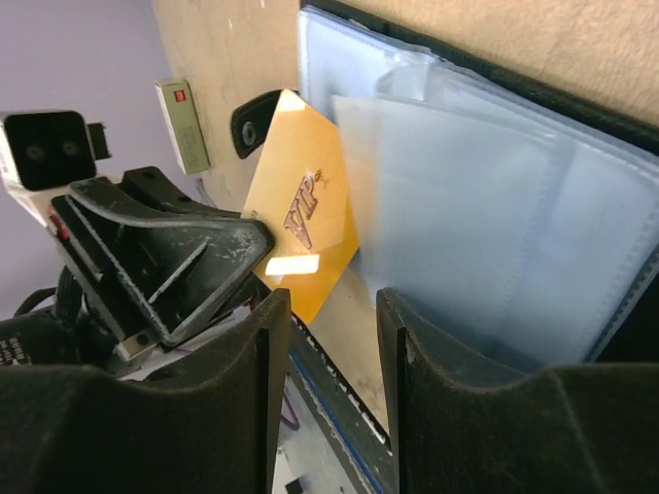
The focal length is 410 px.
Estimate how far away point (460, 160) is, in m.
0.094
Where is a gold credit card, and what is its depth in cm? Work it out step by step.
Location: (299, 190)
Opposite edges: (278, 102), (315, 316)
Span in pixels = √((315 − 278)² + (316 − 102)²) = 217 px
Actual span ≈ 8.9 cm
Distance = focal length × actual span ÷ span in pixels = 410 × 8.9 ÷ 217 = 16.8 cm
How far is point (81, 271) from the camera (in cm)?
21.0
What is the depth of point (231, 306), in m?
0.220
